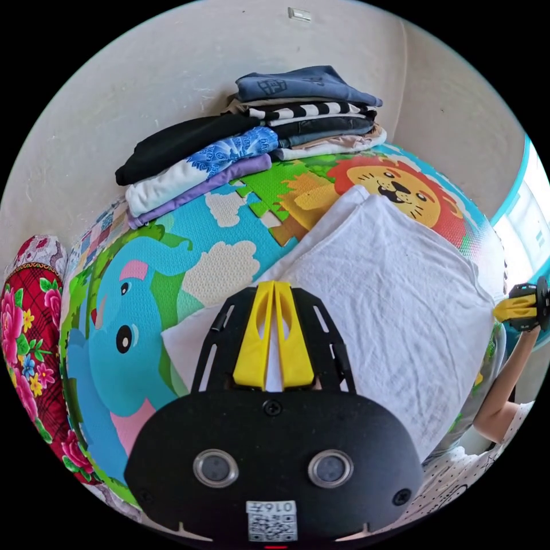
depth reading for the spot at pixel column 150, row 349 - 186 mm
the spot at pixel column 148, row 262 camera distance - 266 mm
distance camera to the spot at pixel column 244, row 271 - 234 mm
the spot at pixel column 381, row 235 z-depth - 212 mm
